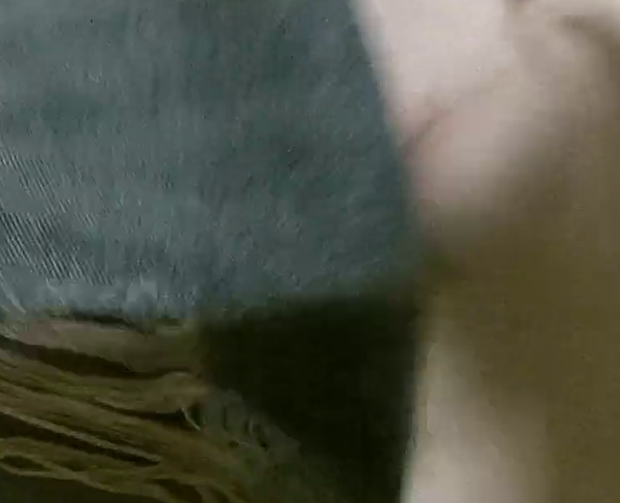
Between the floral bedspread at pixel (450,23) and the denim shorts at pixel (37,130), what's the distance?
roughly 4.0 inches
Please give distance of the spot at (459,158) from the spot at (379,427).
roughly 2.3 inches
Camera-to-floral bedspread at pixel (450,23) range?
roughly 4.4 inches
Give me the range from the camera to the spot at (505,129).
roughly 4.2 inches
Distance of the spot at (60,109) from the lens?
roughly 4.2 inches
